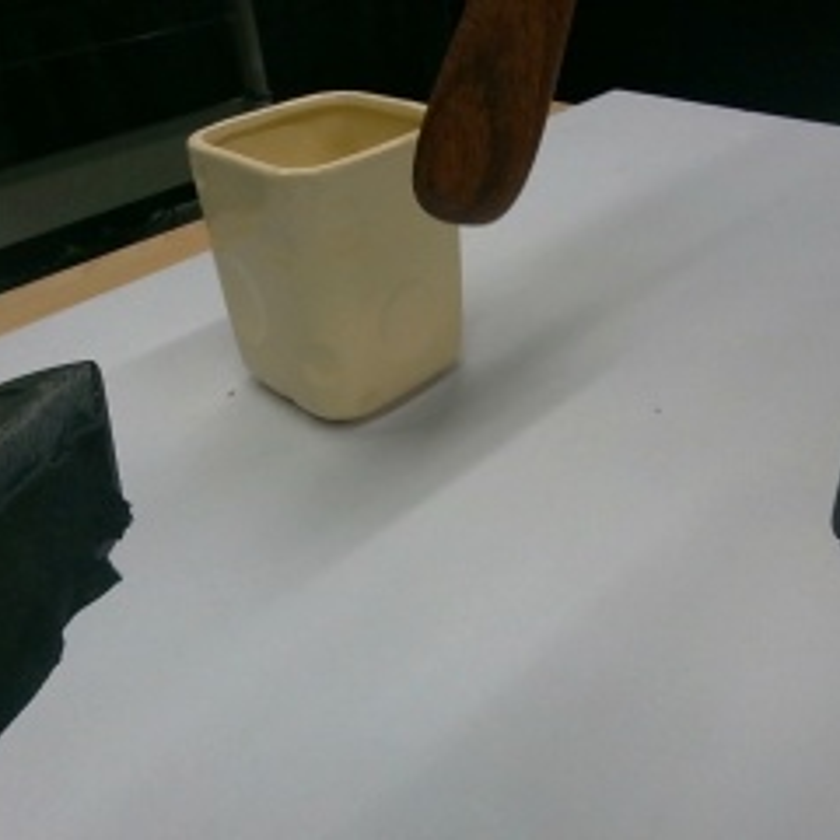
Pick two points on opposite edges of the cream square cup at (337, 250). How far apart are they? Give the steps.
Real span ≈ 13.5 cm
Endpoints: (299, 98), (377, 411)
Span in pixels = √((377 - 299)² + (411 - 98)²) = 323 px
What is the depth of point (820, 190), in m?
0.488
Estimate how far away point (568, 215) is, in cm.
48.4
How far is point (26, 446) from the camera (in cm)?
6.8
